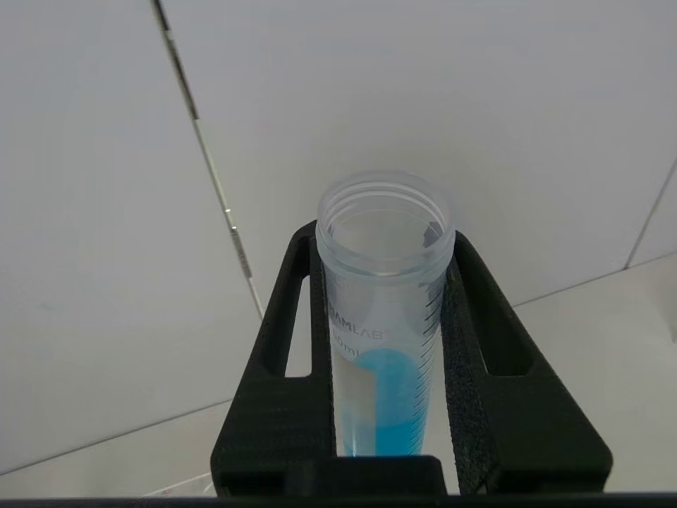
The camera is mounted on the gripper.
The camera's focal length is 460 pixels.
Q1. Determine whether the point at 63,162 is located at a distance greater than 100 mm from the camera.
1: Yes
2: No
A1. 1

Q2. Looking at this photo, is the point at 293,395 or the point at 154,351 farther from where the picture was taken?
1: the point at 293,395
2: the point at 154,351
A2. 2

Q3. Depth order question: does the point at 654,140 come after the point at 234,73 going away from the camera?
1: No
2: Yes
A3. 2

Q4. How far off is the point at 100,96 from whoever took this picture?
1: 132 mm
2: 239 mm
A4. 2

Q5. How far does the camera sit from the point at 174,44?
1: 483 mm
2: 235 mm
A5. 2

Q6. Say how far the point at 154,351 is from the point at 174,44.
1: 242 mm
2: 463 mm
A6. 1

